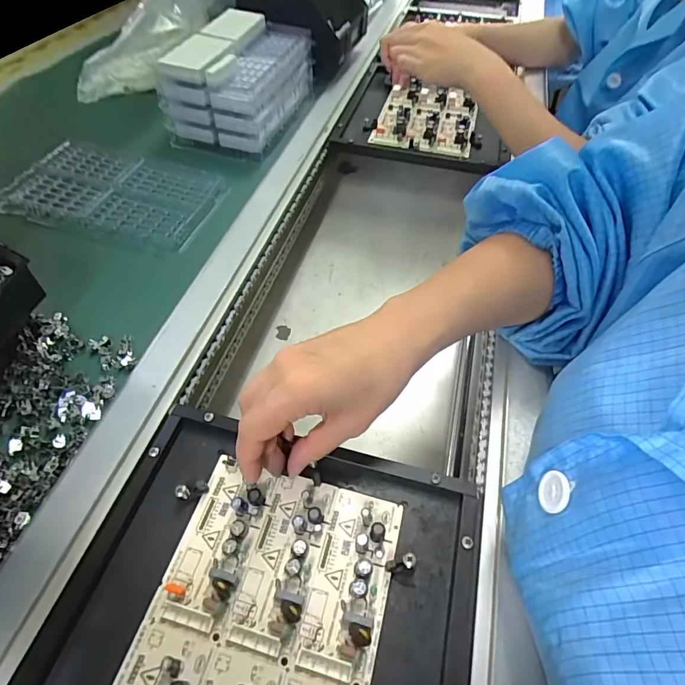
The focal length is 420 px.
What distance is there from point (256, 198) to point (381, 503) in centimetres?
35.3

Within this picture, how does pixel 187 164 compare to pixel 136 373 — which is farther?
pixel 187 164

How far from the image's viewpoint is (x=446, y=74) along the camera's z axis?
498 mm

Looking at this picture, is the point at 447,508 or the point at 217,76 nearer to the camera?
the point at 447,508

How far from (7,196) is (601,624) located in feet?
1.935

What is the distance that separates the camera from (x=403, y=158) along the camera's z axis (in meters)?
0.544

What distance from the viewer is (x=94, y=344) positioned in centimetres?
35.9

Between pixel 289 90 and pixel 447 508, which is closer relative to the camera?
pixel 447 508

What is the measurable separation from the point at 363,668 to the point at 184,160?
52.3 cm

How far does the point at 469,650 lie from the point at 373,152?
0.527 meters

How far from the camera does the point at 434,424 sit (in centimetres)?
44.9

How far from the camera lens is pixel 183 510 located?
289 mm

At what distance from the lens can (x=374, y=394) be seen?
0.256m

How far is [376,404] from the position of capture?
0.854ft

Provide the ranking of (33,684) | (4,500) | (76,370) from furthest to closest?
1. (76,370)
2. (4,500)
3. (33,684)

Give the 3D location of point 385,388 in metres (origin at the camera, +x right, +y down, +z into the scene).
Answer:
(0.026, 0.028, 0.259)

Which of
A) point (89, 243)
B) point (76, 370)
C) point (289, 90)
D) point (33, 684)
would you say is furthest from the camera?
point (289, 90)

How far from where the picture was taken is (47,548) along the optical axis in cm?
27.2

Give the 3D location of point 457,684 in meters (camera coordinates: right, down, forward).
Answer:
(0.065, 0.193, 0.241)

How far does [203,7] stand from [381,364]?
70.0cm

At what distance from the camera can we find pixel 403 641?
25.0 centimetres

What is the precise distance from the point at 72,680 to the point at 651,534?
298 mm

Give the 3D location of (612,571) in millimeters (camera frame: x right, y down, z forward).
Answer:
(107, 90, 167)
